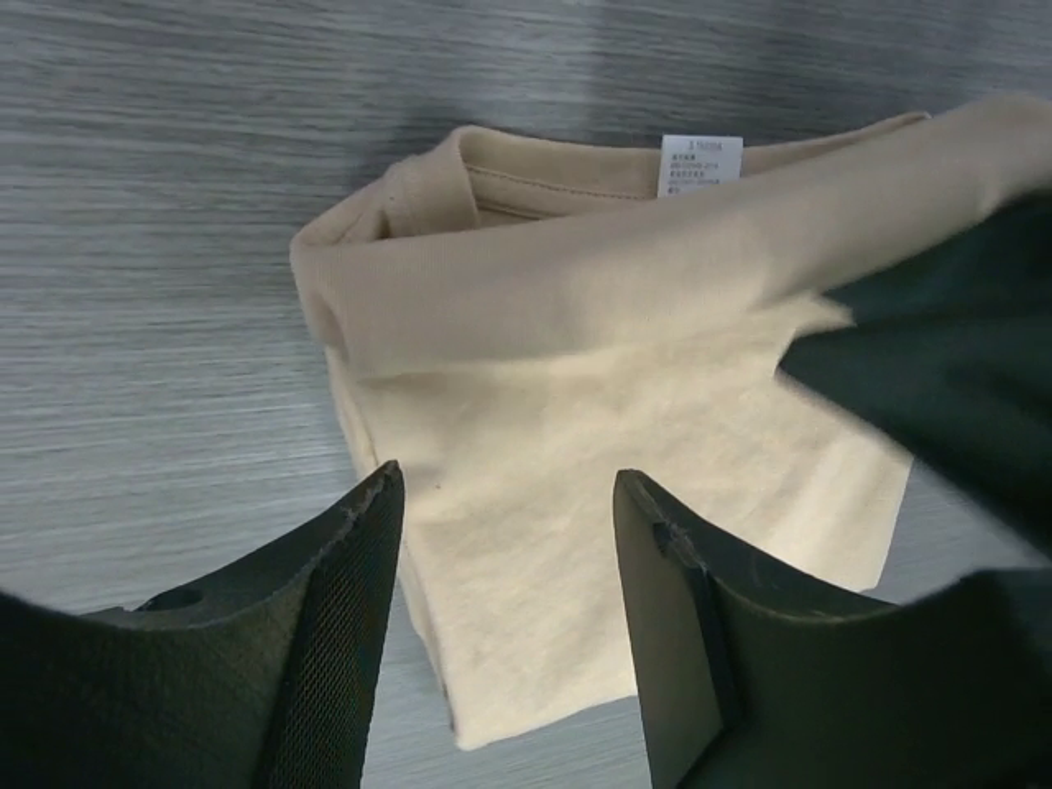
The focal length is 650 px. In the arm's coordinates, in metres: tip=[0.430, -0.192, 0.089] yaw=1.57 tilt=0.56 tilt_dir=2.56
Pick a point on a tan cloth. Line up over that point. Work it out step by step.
Tan cloth: pixel (520, 357)
Spot straight below the gripper: (467, 408)
Gap right in the picture ≈ 0.006 m
Gap up in the picture ≈ 0.025 m
Picture right, in the arm's axes = (cos(yaw), sin(yaw)) = (cos(1.57), sin(1.57)) = (0.001, 1.000)
Picture up, in the arm's axes = (-sin(yaw), cos(yaw)) = (-1.000, 0.001)
Move = gap right × picture right + gap up × picture up = 0.006 × (0.001, 1.000) + 0.025 × (-1.000, 0.001) = (-0.025, 0.006) m
Goal = tip + move = (0.430, -0.192) + (-0.025, 0.006) = (0.405, -0.186) m
Length of the move = √((-0.025)² + 0.006²) = 0.026 m
Lined up before moving (within 0.02 m)? 0.026 ≥ 0.02, so no
